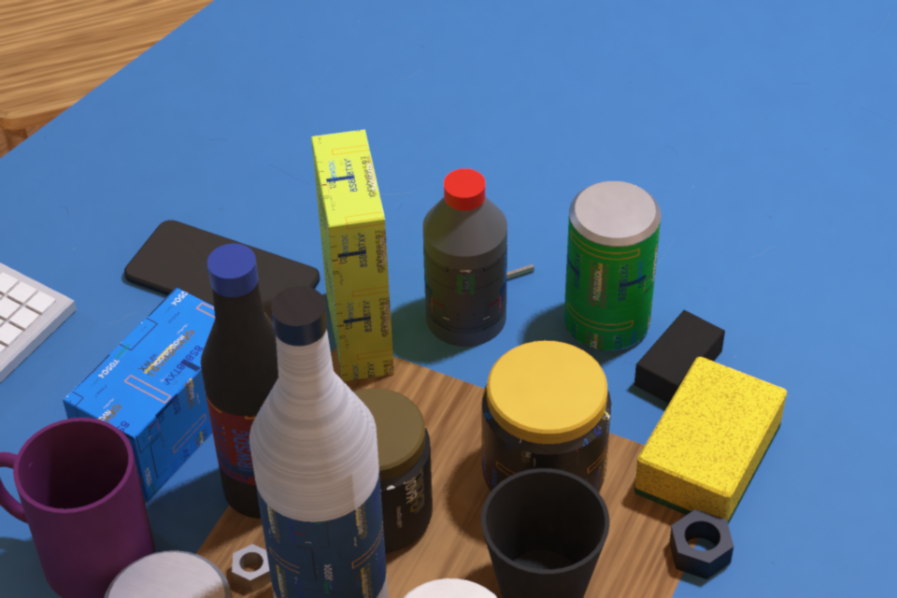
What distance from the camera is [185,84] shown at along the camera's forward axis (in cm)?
158.1

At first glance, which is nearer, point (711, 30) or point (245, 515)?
point (245, 515)

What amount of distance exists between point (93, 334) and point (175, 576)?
264 mm

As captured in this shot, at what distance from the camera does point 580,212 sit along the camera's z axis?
4.246ft

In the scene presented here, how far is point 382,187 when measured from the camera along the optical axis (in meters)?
1.490

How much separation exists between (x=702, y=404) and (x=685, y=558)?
118mm

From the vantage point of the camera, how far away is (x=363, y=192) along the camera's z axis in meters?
1.248

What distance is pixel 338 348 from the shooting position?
1.335 metres

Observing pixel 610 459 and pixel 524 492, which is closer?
pixel 524 492

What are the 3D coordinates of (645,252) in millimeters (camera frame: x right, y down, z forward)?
(141, -33, 1292)

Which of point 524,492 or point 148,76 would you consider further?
point 148,76

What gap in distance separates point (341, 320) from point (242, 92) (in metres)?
0.352

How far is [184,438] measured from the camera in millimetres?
1286

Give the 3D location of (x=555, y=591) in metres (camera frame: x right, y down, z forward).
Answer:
(0.069, 0.189, 1.166)

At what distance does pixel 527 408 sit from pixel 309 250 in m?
0.309

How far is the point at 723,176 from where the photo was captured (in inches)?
58.77

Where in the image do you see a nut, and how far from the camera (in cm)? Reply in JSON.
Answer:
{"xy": [706, 531], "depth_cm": 124.2}

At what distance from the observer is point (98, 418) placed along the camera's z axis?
4.058 ft
